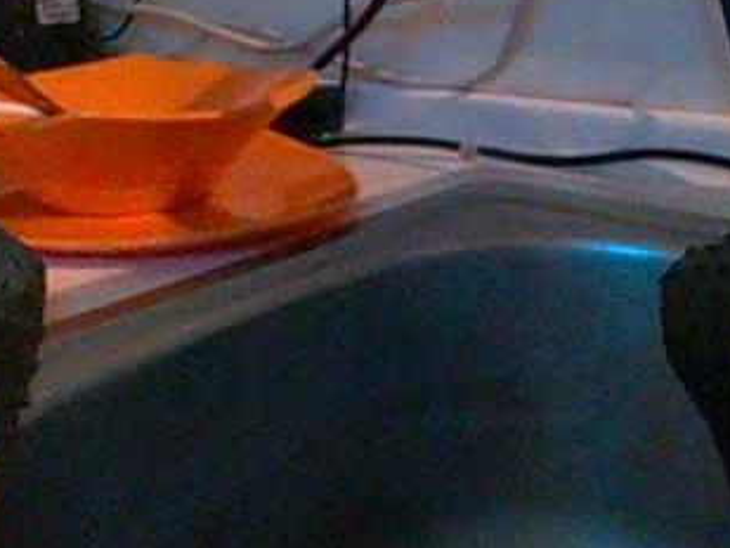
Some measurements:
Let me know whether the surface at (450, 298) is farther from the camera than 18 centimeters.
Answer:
Yes.
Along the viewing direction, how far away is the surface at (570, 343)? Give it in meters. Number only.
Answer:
0.431
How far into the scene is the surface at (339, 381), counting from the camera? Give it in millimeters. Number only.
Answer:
394
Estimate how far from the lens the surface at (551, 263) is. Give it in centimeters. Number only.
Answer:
42.6
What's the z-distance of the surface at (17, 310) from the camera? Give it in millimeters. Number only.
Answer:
88
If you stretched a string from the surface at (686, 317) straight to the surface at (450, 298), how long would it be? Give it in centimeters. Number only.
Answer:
32.3
